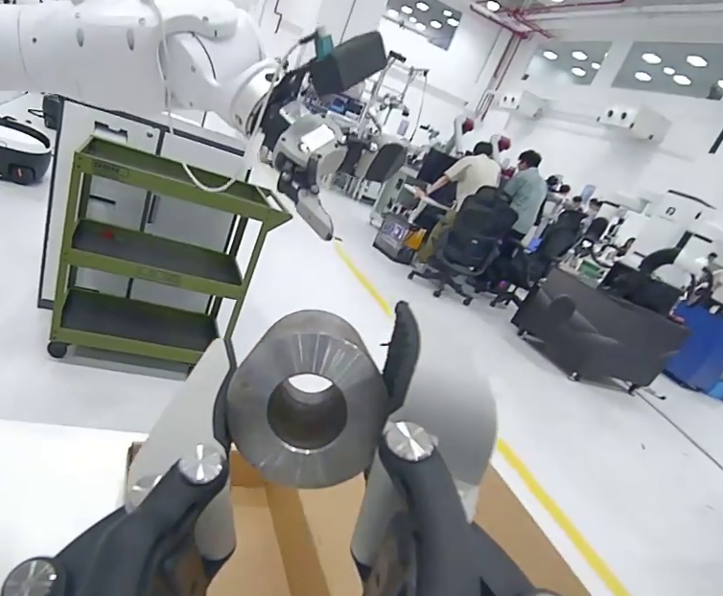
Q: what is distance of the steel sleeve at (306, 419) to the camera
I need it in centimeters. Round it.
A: Somewhere near 11 cm.
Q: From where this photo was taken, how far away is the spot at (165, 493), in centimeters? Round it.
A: About 7 cm.
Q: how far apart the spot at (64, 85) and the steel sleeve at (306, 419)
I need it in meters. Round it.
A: Roughly 0.52 m in a straight line.
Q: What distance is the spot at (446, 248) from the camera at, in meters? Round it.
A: About 3.81 m.
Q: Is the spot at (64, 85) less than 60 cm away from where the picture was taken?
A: Yes
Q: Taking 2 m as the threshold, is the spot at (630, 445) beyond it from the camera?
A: Yes
